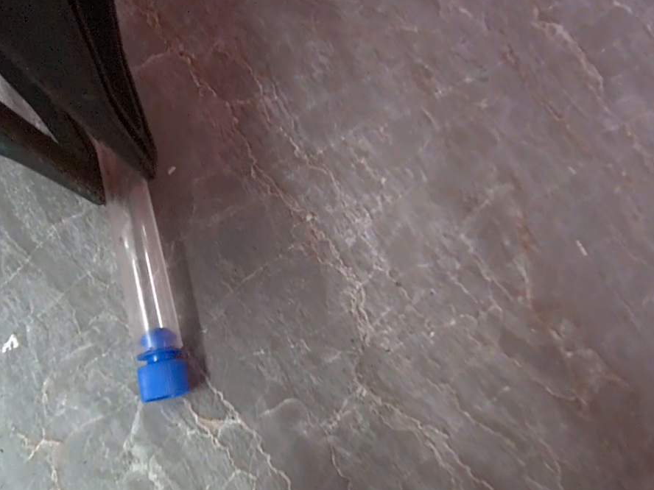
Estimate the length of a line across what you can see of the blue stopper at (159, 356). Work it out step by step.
Physical span ≈ 2.2 cm
Edge pixels: (154, 329), (167, 398)
Span in pixels = √((167 − 154)² + (398 − 329)²) = 70 px
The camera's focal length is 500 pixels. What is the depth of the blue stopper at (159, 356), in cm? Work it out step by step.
Distance = focal length × physical span ÷ span in pixels = 500 × 2.2 ÷ 70 = 15.7 cm
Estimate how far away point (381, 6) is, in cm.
22.4
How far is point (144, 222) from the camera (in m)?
0.18
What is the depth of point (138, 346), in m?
0.17
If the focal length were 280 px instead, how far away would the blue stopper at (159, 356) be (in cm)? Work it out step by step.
Distance = focal length × physical span ÷ span in pixels = 280 × 2.2 ÷ 70 = 8.8 cm
